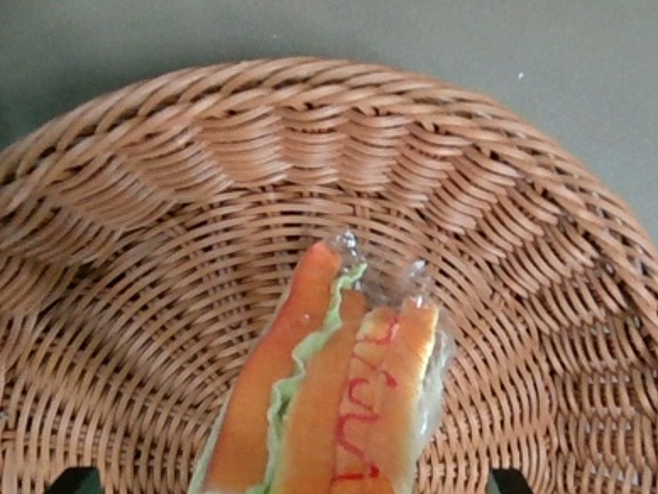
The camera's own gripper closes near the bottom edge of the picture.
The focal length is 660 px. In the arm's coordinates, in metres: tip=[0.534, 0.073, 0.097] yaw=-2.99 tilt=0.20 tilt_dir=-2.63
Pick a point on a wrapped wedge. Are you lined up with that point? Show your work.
Wrapped wedge: pixel (312, 467)
Going straight down, the gripper lands at: (299, 481)
Offset right in the image ≈ 0.002 m
Offset up in the image ≈ 0.007 m
Image right, in the arm's axes = (cos(yaw), sin(yaw)) = (cos(-2.99), sin(-2.99)) = (-0.989, -0.151)
Image up, in the arm's axes = (-sin(yaw), cos(yaw)) = (0.151, -0.989)
Move = offset right × image right + offset up × image up = 0.002 × (-0.989, -0.151) + 0.007 × (0.151, -0.989) = (-0.001, -0.007) m
New position = tip + move = (0.534, 0.073) + (-0.001, -0.007) = (0.533, 0.066) m
Distance to move = √((-0.001)² + (-0.007)²) = 0.007 m
Lined up (within 0.02 m)? 0.007 < 0.02, so yes
